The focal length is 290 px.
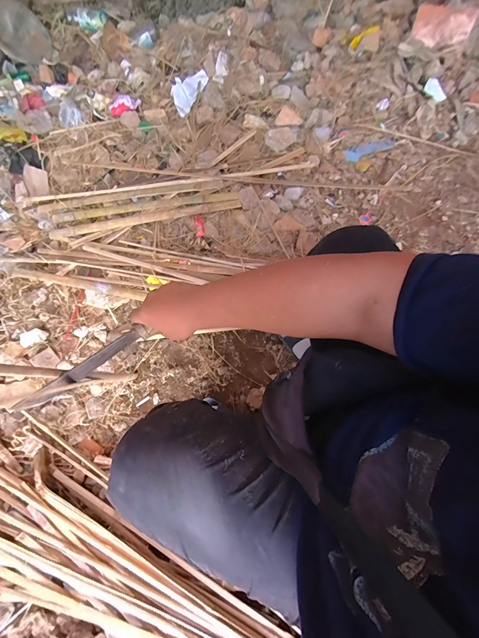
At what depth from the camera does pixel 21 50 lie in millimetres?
1017

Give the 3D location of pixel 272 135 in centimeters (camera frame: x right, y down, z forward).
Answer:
(10.4, -58.2, 93.1)

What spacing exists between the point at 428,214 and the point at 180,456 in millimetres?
1014

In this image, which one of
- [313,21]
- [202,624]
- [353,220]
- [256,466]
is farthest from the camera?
[313,21]

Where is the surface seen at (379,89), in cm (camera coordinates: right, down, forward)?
(50.3, -82.4, 105.4)

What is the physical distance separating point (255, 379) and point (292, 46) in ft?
3.706

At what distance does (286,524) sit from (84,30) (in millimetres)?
1637

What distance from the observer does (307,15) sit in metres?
1.210

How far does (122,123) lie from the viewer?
3.212 feet

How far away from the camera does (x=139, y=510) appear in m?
0.366

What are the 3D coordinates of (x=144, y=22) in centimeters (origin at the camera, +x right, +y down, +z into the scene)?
(-36.8, -115.3, 114.3)

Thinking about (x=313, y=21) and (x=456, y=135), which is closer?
(x=456, y=135)

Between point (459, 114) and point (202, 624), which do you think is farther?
point (459, 114)

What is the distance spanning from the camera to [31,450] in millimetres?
704

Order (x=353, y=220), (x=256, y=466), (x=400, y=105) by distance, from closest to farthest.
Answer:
(x=256, y=466) → (x=353, y=220) → (x=400, y=105)

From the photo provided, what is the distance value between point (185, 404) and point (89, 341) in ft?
1.640

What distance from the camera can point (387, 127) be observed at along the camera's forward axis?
3.365ft

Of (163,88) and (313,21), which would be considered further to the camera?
(313,21)

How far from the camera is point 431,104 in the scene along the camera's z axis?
996 mm

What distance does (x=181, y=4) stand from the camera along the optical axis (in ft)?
3.685

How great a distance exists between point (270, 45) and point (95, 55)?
0.647 meters

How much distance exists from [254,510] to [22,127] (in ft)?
4.196

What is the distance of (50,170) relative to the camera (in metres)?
0.943
